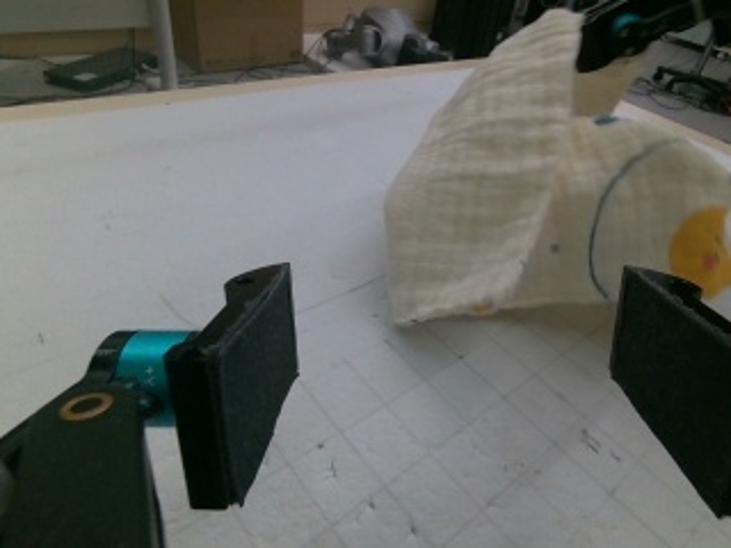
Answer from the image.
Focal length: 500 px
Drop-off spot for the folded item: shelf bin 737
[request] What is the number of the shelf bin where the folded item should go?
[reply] Bin 737
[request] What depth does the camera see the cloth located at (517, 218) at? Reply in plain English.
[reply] Measured from the camera, the cloth located at (517, 218) is 7.2 inches away.
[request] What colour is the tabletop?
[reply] The tabletop is white.
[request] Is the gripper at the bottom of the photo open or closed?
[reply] The gripper is open.
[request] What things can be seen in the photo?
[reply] cloth, table, gripper fingers, part of another robot arm, cardboard box, cables
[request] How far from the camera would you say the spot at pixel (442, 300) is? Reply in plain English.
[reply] From the lens, the spot at pixel (442, 300) is about 7.5 inches away.
